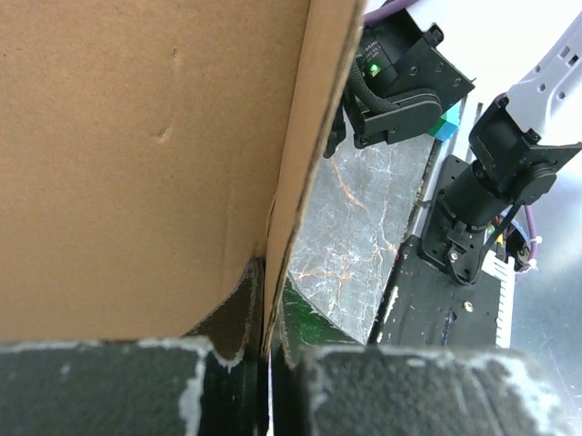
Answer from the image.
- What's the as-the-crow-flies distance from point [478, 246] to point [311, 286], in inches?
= 8.7
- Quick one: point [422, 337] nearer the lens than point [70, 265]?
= No.
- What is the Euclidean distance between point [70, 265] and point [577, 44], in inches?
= 15.2
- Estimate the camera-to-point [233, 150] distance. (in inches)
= 4.6
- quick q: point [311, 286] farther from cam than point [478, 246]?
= No.
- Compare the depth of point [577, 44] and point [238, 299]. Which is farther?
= point [577, 44]
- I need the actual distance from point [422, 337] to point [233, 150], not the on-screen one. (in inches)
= 12.4
